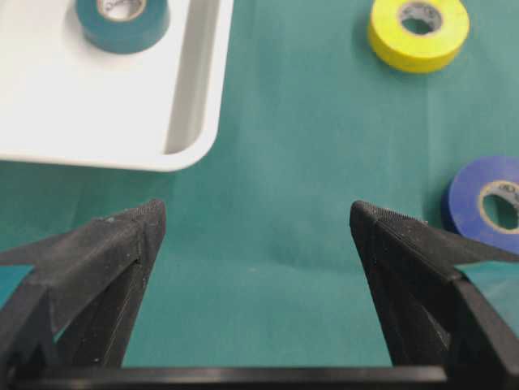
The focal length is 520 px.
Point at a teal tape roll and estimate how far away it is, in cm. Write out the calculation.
Pixel: (132, 32)
Edge pixels: (83, 26), (168, 26)
Span in pixels = 168 - 83 = 85 px
Physical span ≈ 6.3 cm
Distance = focal length · physical span / span in pixels = 520 · 6.3 / 85 = 38.5 cm
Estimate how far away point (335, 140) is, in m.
0.374
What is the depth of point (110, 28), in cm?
38.6
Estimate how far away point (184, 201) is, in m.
0.356
